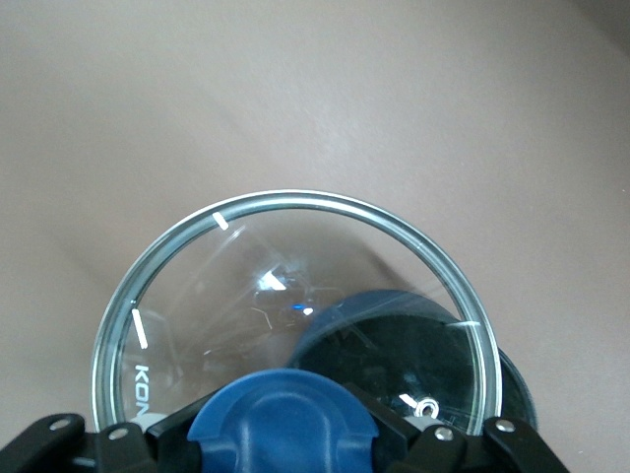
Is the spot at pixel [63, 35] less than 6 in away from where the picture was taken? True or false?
False
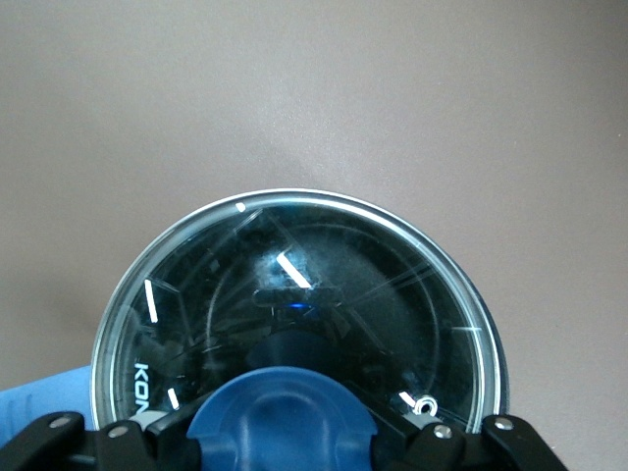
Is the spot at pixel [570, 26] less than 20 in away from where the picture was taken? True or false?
True
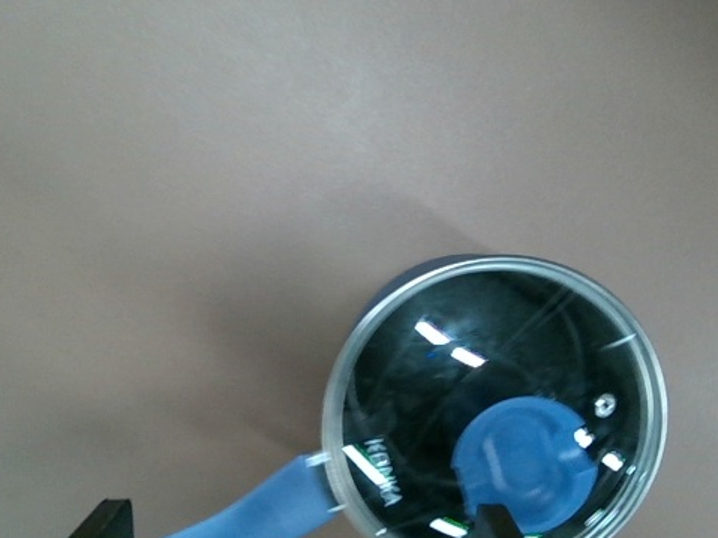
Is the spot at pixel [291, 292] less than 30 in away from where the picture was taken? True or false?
True
